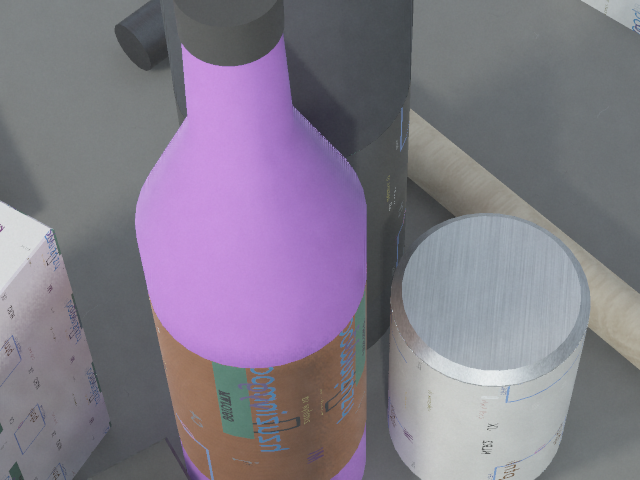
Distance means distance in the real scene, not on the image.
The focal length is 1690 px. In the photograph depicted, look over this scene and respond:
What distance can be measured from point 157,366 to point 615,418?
19.8 centimetres

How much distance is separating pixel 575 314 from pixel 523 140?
0.190 metres

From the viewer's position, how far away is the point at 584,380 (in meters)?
0.725

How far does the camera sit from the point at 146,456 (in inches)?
26.46

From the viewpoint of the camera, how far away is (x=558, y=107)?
31.56 inches

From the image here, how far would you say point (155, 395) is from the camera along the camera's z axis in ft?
2.381

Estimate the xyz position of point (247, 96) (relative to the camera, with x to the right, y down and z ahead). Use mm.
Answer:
(-20, -40, 474)

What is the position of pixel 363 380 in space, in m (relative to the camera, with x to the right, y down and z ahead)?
(0.016, 0.053, 0.631)

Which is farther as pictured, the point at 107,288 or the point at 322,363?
the point at 107,288

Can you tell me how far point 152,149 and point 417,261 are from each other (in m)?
0.207

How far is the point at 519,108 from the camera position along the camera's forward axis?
0.802 meters

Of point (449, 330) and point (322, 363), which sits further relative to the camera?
point (449, 330)

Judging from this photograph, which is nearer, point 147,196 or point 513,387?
point 147,196

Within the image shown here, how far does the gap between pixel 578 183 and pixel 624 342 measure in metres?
0.096

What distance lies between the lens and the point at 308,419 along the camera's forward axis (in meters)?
0.605

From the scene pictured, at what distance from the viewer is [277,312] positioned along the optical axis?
0.533 m

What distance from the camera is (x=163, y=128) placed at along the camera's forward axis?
31.51 inches

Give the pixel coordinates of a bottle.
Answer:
[256,263]
